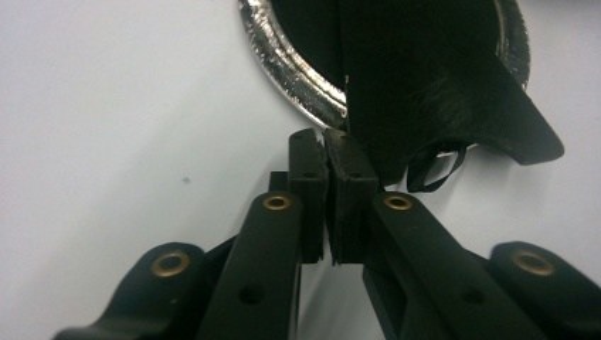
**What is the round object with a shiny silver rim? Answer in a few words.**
A silver plate or dish

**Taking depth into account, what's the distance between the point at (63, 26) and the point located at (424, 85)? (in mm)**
162

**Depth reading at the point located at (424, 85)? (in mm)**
103

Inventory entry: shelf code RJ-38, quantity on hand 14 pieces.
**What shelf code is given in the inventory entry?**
The shelf code is RJ-38.

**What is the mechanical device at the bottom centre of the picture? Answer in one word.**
Gripper

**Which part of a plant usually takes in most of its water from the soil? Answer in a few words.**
The roots

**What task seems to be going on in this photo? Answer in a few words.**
Handling a floppy black item

